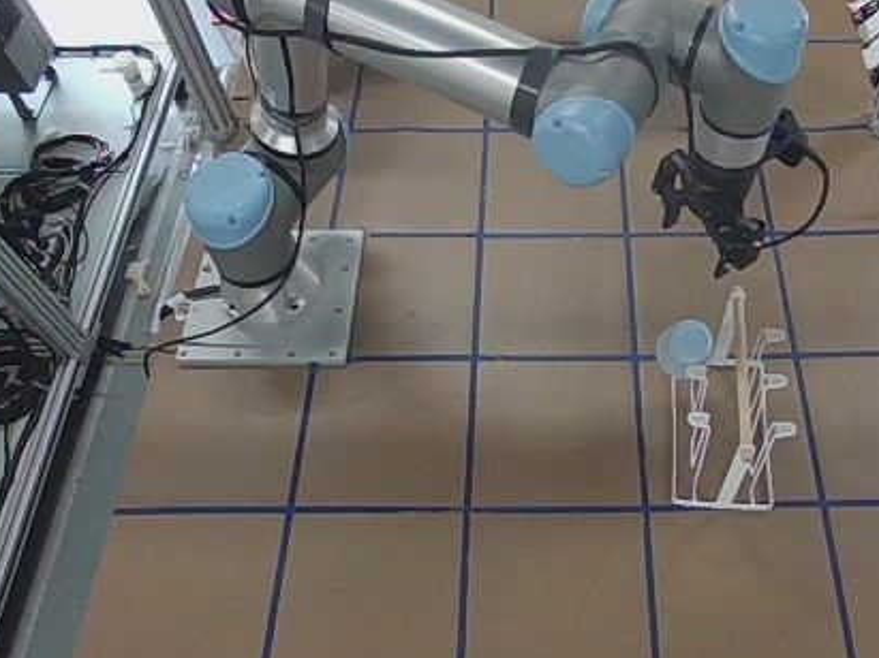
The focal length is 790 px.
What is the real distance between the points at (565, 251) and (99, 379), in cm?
142.9
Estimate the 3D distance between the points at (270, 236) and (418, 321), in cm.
25.1
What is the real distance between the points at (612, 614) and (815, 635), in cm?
25.1
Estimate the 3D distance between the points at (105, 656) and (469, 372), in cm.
58.9
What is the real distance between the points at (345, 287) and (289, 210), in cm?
17.3
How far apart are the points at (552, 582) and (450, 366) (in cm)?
36.0
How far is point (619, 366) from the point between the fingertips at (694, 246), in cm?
26.9
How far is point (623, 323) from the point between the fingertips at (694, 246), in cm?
27.3
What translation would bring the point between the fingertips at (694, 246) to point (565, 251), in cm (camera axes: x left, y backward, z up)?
14.9, -33.0, 5.5
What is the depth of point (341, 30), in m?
0.67
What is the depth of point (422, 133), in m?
1.41
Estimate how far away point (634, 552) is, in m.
1.03
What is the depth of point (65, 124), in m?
2.35
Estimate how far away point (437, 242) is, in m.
1.29
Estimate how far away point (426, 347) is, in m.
1.19
